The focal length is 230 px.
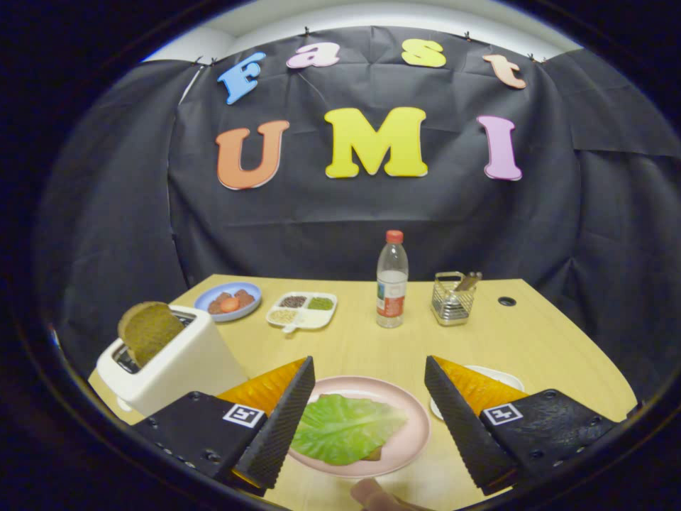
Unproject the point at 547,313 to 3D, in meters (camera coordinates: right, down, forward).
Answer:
(0.540, 0.177, 0.395)

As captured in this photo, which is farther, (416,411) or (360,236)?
(360,236)

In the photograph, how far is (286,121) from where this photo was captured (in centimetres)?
70.5

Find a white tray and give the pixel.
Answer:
[494,374]

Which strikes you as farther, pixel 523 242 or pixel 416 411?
pixel 523 242

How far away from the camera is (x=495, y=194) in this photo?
66.8 cm

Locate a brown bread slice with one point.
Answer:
[375,453]

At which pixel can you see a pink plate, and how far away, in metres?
(413, 411), 0.227 metres

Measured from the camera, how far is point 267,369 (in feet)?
1.159

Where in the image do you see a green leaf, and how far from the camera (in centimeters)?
[346,427], 21.2 centimeters

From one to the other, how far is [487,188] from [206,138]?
46.01 inches

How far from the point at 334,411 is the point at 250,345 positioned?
258mm

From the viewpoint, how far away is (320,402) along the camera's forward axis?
0.846 ft

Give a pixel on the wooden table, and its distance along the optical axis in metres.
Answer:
[540,341], 0.309 metres

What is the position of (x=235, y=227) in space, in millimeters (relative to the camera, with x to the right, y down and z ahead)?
(-417, -126, 830)

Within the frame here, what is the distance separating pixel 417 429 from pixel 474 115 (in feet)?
3.378

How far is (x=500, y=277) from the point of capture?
2.475 ft

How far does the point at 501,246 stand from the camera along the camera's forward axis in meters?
0.722

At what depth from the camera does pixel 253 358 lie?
0.384m

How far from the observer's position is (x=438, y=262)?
2.594 ft

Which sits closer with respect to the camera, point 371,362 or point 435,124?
point 371,362

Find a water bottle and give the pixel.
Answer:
(391,279)

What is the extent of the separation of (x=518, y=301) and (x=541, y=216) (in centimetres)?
45.6
